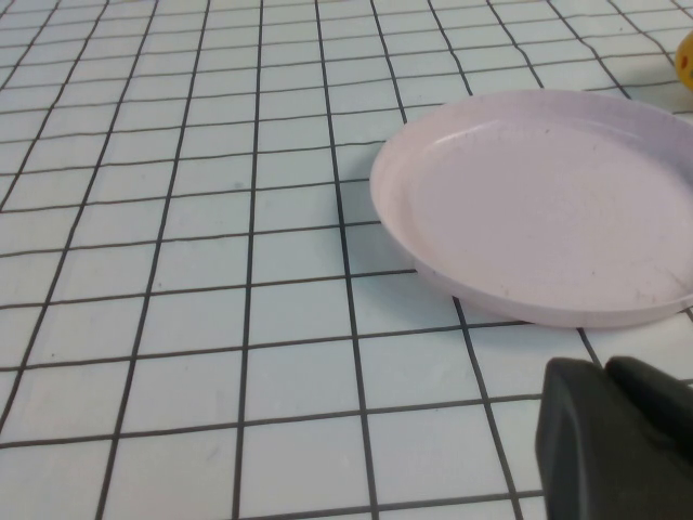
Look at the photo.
1. I'm trying to figure out how much farther back pixel [433, 355] is than pixel [611, 379]. Any idea? Answer in millimetres.
176 mm
2. Need depth of pixel [527, 468] from the camera. Answer in millimetres.
237 mm
3. For this image, is the camera closer to pixel [513, 80] or not, when compared with pixel [404, 348]? Reply YES or NO.
NO
4. What's the camera depth reading for pixel [644, 154]? Answer in millimetres.
367 mm
5. Next, the distance between pixel [29, 246] and pixel [433, 355]. Answer in millimetres.
226 mm
6. What depth does the camera see pixel [29, 246] at? Answer in millimetres.
354 mm
